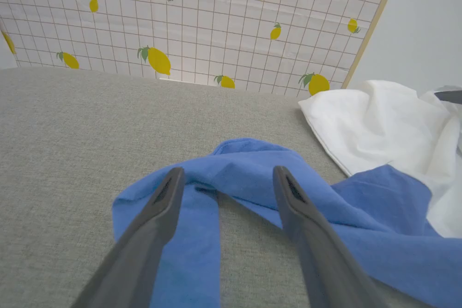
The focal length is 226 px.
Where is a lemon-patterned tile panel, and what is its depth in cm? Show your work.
Location: (202, 37)
Edge pixels: (15, 48), (363, 48)
Size in pixels = 363 - 15 = 348 px
Real size ≈ 122.7 cm
Distance = focal length × real size / size in pixels = 226 × 122.7 / 348 = 79.7 cm
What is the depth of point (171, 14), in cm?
70.5
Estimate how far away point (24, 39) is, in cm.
78.2
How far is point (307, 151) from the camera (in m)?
0.228
